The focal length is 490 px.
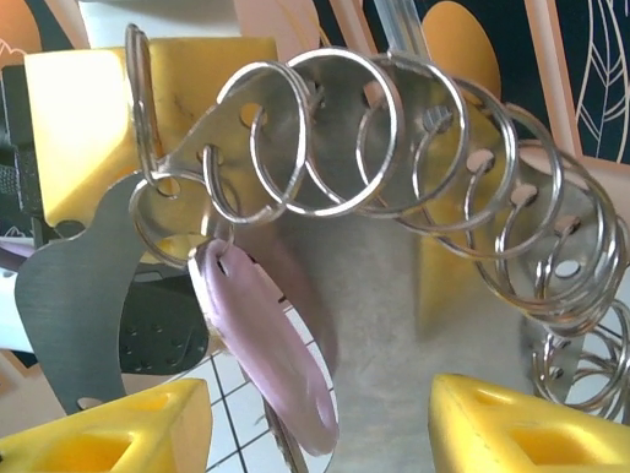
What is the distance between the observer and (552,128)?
0.599 meters

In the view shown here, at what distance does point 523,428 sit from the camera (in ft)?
0.232

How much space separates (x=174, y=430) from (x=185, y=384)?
0.013m

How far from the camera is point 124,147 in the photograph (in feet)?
0.251

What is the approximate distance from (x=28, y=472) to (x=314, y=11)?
2.416 ft

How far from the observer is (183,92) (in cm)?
7.5

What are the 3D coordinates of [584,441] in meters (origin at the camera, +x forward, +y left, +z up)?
(0.069, -0.038, -0.029)

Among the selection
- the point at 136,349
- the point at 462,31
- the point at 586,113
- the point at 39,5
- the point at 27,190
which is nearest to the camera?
the point at 27,190

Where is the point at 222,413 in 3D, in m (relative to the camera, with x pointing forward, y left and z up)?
(0.638, 0.121, -0.232)

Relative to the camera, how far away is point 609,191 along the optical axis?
0.574 m

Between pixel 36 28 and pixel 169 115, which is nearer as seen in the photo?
pixel 169 115

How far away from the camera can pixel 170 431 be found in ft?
0.235

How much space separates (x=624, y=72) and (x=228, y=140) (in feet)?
1.733

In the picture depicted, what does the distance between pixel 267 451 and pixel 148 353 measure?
0.361 m

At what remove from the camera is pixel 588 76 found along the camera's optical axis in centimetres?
51.3

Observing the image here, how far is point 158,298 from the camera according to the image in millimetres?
232

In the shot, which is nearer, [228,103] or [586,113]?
[228,103]

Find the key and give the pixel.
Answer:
(270, 341)
